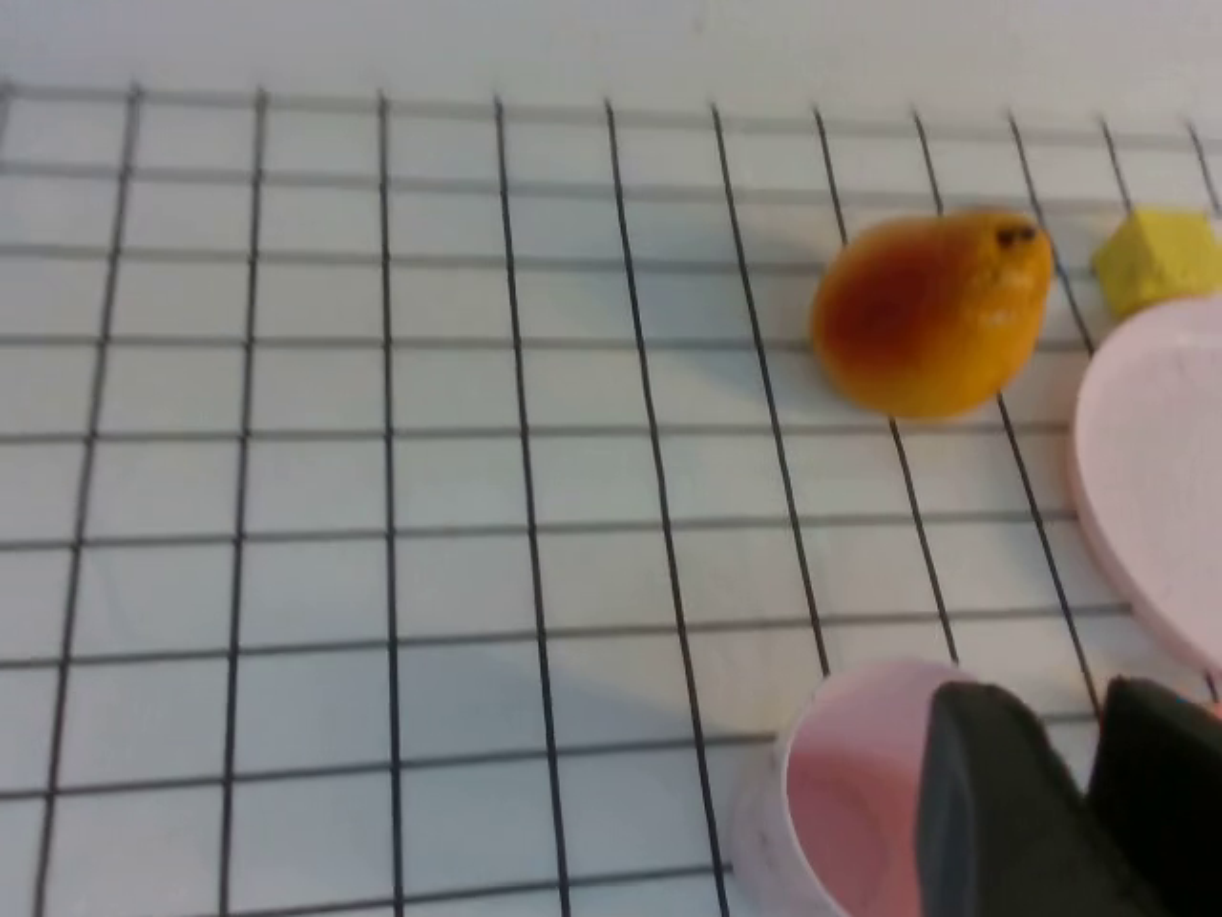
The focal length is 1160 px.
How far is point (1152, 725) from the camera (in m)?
0.105
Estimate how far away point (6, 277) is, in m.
0.428
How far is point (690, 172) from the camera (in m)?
0.514
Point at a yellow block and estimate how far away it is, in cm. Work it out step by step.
Position in the image: (1165, 256)
Edge pixels: (1142, 209), (1168, 297)
Apparent size = sqrt((1168 - 1142)**2 + (297 - 209)**2) = 92 px
Real size ~ 4.0 cm
Depth = focal length * real size / apparent size = 1160 * 4.0 / 92 = 50.4 cm
